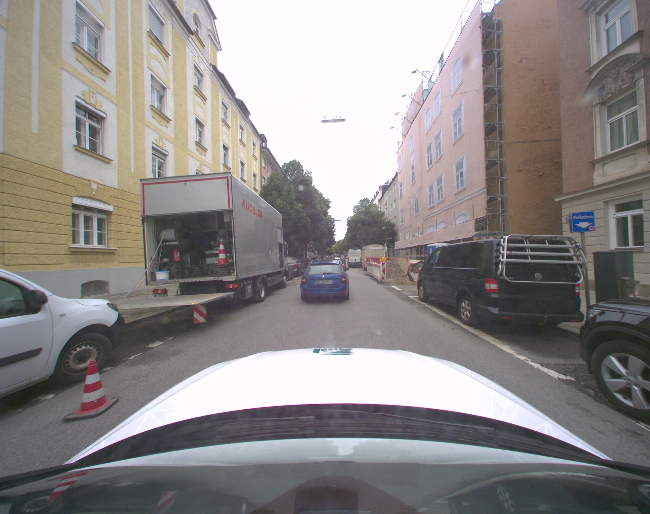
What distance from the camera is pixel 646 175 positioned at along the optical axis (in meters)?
7.43

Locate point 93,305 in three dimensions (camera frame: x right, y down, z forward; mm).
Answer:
(-3317, 692, 3419)

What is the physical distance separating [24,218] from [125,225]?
3546mm

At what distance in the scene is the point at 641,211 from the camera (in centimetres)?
770

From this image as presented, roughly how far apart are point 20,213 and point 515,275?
13550 mm

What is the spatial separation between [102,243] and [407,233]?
88.8ft

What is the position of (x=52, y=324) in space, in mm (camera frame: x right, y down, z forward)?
(-3305, 812, 2895)

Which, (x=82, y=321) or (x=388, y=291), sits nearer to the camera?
(x=82, y=321)

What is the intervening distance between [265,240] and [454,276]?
21.6 feet

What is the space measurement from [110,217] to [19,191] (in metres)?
3.07

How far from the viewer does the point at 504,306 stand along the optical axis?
478 centimetres

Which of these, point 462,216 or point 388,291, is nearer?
point 388,291

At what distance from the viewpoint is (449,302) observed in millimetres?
6312

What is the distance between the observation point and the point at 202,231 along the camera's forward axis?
341 inches

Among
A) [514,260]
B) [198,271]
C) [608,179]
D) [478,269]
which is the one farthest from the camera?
[608,179]

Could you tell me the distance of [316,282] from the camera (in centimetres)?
792

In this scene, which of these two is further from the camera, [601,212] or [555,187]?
[555,187]

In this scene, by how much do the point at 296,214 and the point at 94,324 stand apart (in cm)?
2008

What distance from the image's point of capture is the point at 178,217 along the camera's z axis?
23.0 ft

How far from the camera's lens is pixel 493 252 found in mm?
4860

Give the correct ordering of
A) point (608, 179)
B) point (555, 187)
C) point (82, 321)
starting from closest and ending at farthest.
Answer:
point (82, 321), point (608, 179), point (555, 187)

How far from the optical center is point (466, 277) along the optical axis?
5565mm

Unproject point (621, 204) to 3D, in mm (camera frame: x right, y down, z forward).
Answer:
(11549, -2008, 9641)
